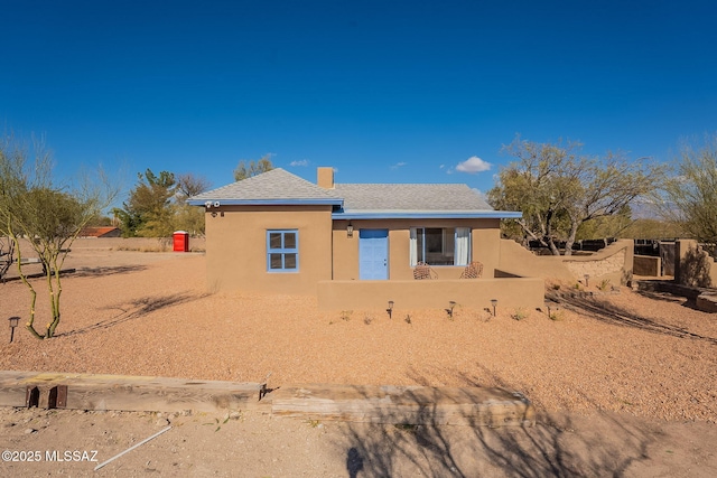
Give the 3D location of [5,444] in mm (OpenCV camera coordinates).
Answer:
(-3231, 1884, 3449)

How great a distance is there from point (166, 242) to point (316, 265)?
27925 mm

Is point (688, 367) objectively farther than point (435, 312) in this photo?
No

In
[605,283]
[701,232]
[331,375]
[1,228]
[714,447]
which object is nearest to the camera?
[714,447]

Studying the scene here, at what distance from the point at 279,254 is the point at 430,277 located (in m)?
4.75

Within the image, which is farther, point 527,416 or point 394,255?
point 394,255

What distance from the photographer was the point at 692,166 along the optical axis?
9.30m

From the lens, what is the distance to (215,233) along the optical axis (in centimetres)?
1077

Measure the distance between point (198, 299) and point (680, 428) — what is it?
9.98 meters

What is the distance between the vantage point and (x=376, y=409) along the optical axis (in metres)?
3.83

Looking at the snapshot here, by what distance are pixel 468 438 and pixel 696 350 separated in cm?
532

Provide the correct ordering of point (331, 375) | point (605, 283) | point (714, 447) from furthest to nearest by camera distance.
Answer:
point (605, 283)
point (331, 375)
point (714, 447)

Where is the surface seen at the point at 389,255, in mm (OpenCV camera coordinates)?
(1014, 553, 12422)

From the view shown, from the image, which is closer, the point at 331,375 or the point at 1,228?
the point at 331,375

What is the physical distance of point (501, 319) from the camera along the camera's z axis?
8430 millimetres

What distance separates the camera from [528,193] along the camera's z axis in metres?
17.9

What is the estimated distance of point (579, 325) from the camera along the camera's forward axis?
815 centimetres

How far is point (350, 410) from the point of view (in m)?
3.84

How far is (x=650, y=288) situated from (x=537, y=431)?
12.1 meters

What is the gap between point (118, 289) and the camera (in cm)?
1228

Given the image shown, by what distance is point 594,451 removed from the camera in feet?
11.5

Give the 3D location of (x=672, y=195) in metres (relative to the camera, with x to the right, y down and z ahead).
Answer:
(8.35, -1.16, 10.02)

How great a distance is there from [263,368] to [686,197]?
1105 cm
